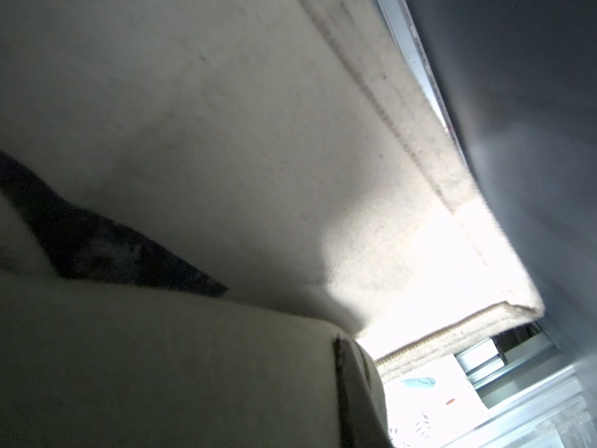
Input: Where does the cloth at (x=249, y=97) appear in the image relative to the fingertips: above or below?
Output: above
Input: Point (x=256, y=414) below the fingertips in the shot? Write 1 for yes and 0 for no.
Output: 1
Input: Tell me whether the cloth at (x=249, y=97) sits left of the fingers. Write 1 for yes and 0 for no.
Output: 1
